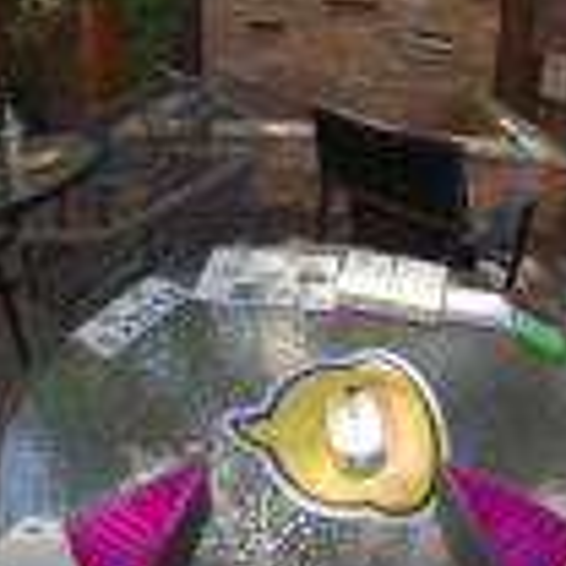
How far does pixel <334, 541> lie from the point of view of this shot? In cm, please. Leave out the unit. 38.8
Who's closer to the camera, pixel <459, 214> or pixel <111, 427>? pixel <111, 427>
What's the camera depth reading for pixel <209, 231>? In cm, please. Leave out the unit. 109.7
